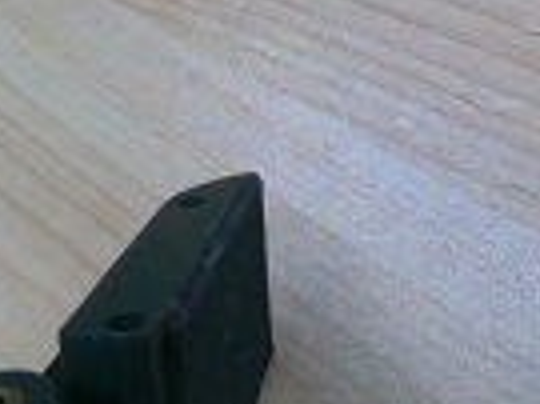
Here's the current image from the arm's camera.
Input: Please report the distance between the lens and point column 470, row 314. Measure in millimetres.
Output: About 107 mm
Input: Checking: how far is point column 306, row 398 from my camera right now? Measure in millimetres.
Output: About 105 mm
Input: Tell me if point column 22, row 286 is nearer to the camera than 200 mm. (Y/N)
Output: Y
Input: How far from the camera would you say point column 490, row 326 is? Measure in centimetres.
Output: About 10.6 cm
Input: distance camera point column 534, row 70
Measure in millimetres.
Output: About 124 mm
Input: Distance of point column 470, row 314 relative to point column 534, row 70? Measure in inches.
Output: About 1.6 in
